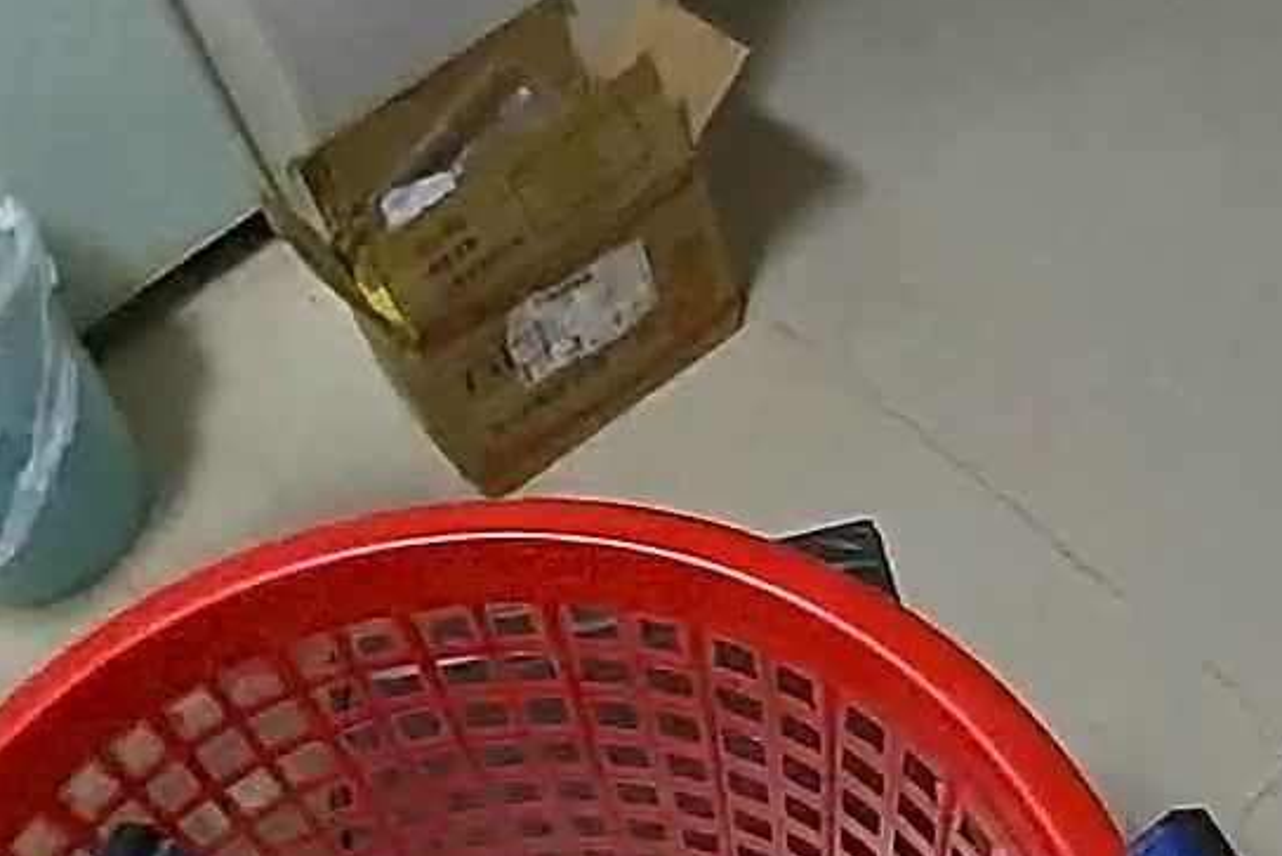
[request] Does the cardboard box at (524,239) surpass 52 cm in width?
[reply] no
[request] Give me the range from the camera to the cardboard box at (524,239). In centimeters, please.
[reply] About 101.2 cm.
